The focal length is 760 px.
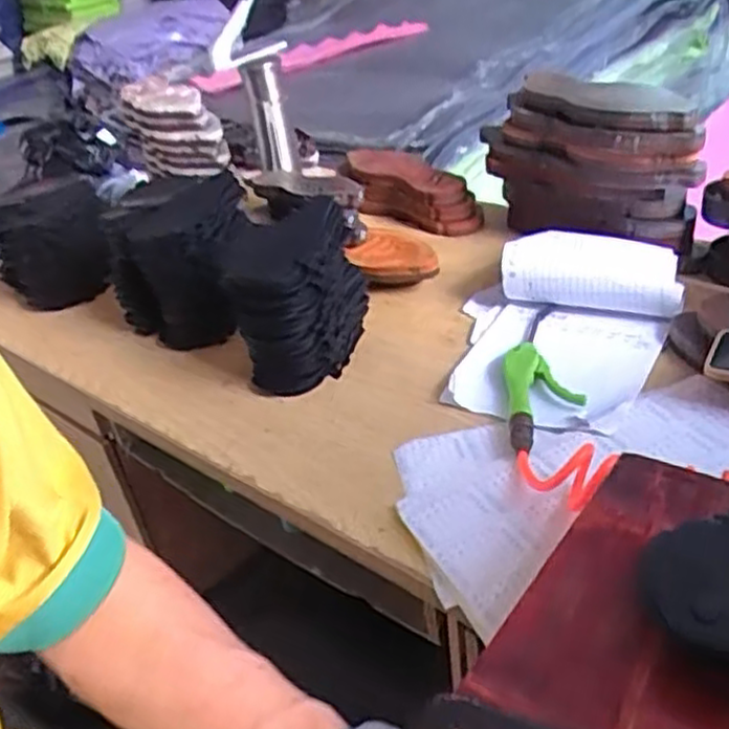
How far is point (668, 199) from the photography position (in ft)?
3.079

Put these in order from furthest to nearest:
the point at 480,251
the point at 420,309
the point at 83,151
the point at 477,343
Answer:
1. the point at 83,151
2. the point at 480,251
3. the point at 420,309
4. the point at 477,343

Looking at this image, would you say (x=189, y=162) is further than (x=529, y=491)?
Yes

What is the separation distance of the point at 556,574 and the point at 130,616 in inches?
11.01

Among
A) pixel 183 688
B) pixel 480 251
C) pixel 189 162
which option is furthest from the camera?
pixel 189 162

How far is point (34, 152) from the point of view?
244.9 centimetres

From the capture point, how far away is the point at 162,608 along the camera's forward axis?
370 millimetres

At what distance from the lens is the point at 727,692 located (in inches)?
16.70

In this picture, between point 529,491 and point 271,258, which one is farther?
point 271,258

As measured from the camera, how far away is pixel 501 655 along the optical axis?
0.473m

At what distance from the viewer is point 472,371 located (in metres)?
0.842

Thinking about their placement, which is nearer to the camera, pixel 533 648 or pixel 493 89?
pixel 533 648

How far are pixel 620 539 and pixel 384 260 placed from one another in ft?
1.920

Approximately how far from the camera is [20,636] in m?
0.360

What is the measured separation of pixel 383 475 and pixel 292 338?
0.612 feet

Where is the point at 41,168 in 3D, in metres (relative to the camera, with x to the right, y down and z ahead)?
(-1.045, -0.635, 2.461)

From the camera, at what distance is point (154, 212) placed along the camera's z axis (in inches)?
37.13

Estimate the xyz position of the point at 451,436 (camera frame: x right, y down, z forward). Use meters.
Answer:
(0.088, 0.072, 0.768)

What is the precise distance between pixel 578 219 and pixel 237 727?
870mm

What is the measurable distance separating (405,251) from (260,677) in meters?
0.751

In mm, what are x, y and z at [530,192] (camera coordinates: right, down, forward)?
(232, -241, 1064)

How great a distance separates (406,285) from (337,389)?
21.7 centimetres

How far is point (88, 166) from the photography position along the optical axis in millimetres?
2398
